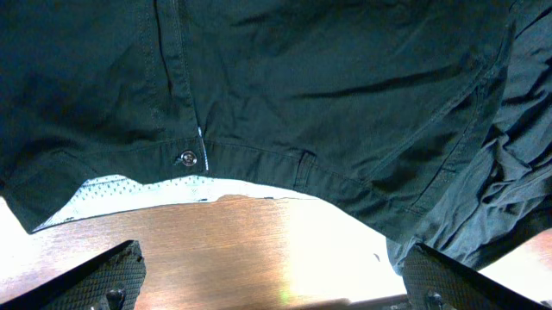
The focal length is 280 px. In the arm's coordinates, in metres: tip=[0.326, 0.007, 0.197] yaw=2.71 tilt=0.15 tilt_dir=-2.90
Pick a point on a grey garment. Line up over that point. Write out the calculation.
Grey garment: pixel (492, 211)
Where the gripper would land: (251, 124)
Gap right in the image: about 0.297 m
Gap up in the image: about -0.117 m
Image right, in the arm's axes = (cos(yaw), sin(yaw)) = (cos(2.71), sin(2.71)) = (-0.908, 0.418)
Image up, in the arm's axes = (-sin(yaw), cos(yaw)) = (-0.418, -0.908)
Move = gap right * image right + gap up * image up = 0.297 * (-0.908, 0.418) + (-0.117) * (-0.418, -0.908) = (-0.221, 0.230) m
Goal = tip + move = (0.326, 0.007) + (-0.221, 0.230) = (0.105, 0.237) m
Distance to move = sqrt((-0.221)^2 + 0.230^2) = 0.319 m
Lined up already (within 0.02 m)? 0.319 >= 0.02, so no
